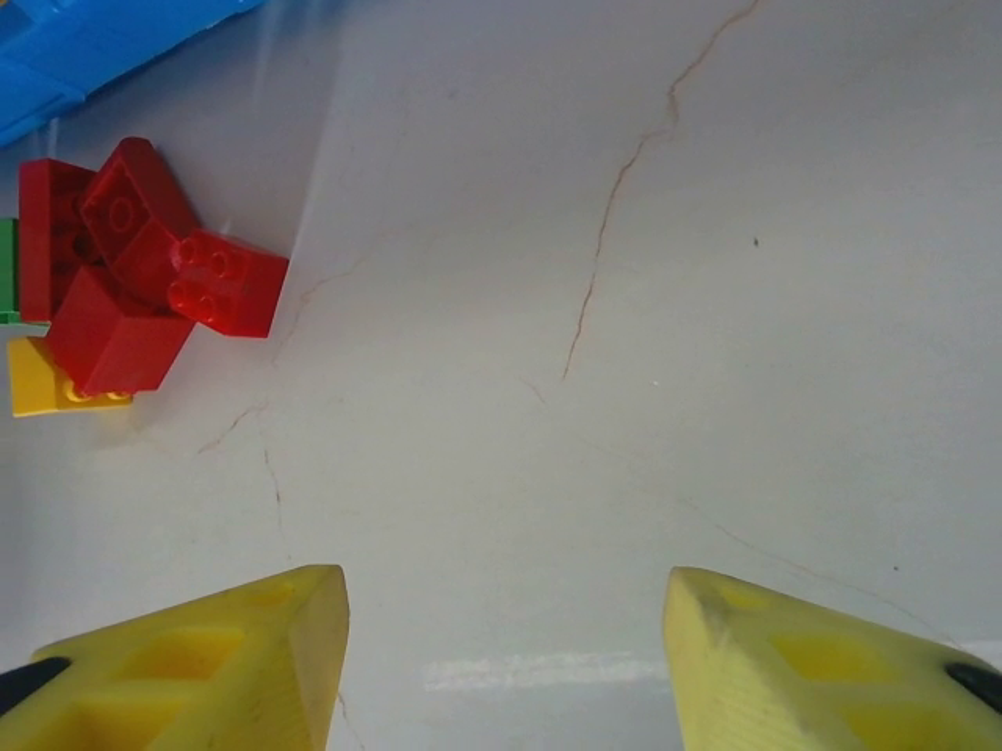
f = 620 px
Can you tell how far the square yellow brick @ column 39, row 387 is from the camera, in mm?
The square yellow brick @ column 39, row 387 sits about 240 millimeters away.
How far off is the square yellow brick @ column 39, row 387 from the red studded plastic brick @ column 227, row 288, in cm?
9.7 centimeters
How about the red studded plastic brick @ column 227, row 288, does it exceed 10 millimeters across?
Yep.
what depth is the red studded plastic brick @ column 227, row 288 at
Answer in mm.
213 millimeters or so.
